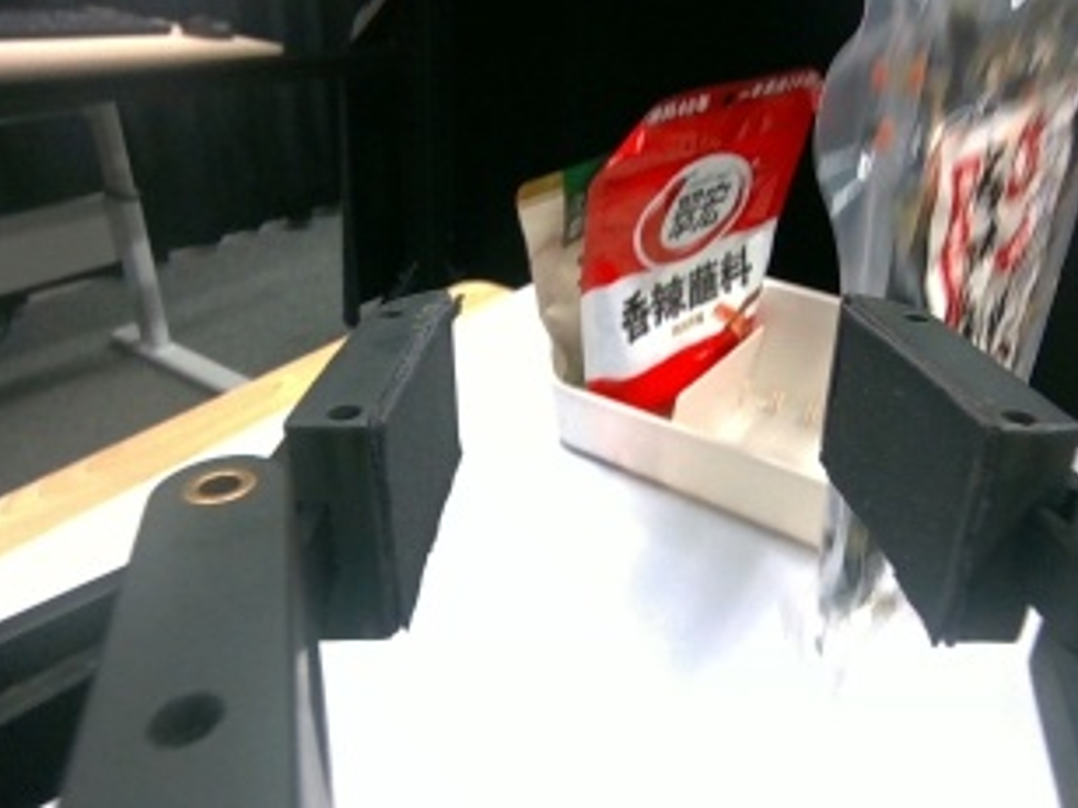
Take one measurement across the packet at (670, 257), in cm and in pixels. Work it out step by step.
Physical span ≈ 17.7 cm
Edge pixels: (627, 401), (722, 86)
Apparent span = √((722 − 627)² + (401 − 86)²) = 329 px
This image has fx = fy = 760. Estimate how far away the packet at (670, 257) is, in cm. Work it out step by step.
Distance = focal length × physical span / apparent span = 760 × 17.7 / 329 = 40.9 cm
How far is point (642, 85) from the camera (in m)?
1.221
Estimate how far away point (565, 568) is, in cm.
38.6
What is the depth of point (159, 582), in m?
0.063
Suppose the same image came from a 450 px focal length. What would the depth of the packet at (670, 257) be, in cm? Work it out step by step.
Distance = focal length × physical span / apparent span = 450 × 17.7 / 329 = 24.2 cm
